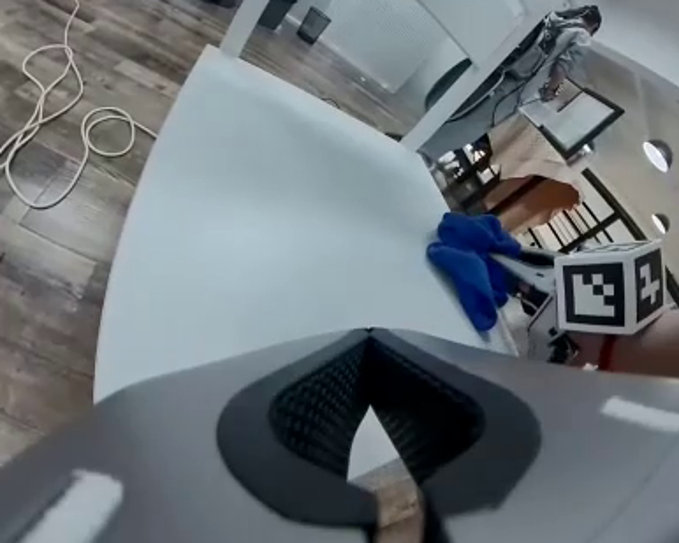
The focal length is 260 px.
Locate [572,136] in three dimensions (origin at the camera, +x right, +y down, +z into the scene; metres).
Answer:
(1.370, -0.709, 1.064)

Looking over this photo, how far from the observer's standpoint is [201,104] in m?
0.185

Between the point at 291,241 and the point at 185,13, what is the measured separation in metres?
1.706

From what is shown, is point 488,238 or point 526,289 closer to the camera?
point 526,289

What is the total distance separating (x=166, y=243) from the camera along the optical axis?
0.133m

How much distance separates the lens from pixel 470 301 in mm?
277

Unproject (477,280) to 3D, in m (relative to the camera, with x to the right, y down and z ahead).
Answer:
(0.146, 0.015, 0.267)

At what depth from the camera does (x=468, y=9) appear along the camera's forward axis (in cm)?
21.6

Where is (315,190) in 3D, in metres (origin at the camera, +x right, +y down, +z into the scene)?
(-0.022, -0.071, 0.227)

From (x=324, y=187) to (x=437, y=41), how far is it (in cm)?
303.6

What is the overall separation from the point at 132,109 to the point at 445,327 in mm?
926

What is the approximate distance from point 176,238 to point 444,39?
10.498 feet

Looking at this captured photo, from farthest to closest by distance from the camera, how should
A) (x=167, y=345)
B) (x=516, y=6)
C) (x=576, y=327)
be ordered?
(x=516, y=6) → (x=576, y=327) → (x=167, y=345)

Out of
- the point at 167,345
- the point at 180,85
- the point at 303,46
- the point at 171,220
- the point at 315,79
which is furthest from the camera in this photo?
the point at 303,46

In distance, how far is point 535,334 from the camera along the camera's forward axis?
0.739 ft

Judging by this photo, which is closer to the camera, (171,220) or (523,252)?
(171,220)

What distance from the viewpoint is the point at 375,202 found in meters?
0.276

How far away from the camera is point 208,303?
0.449 feet

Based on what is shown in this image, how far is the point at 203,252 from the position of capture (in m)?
0.146

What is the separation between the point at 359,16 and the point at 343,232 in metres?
2.835

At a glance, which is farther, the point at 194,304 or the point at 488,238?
the point at 488,238

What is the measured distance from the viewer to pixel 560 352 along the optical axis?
22.0 cm

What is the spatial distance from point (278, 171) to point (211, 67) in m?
0.149
